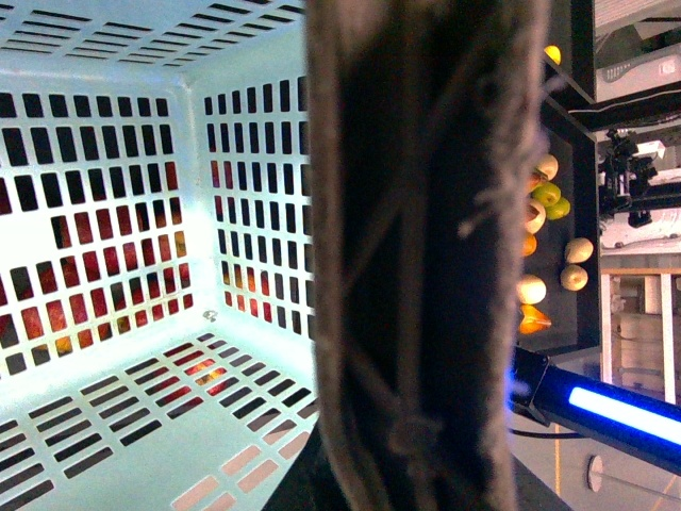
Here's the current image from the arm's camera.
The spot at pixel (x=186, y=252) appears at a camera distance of 342 mm.
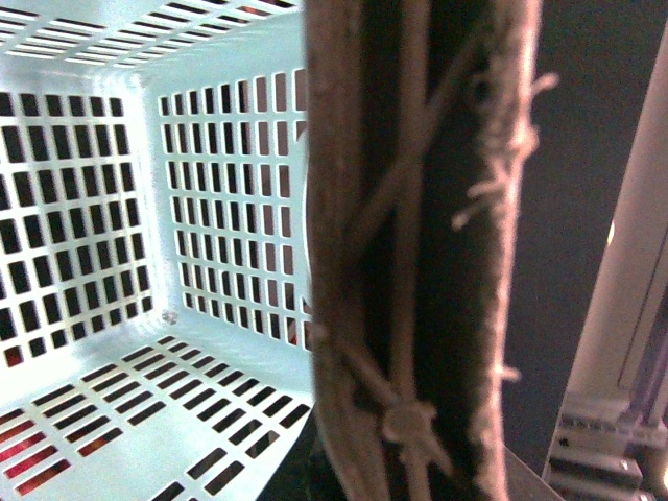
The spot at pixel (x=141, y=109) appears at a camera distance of 313 mm.
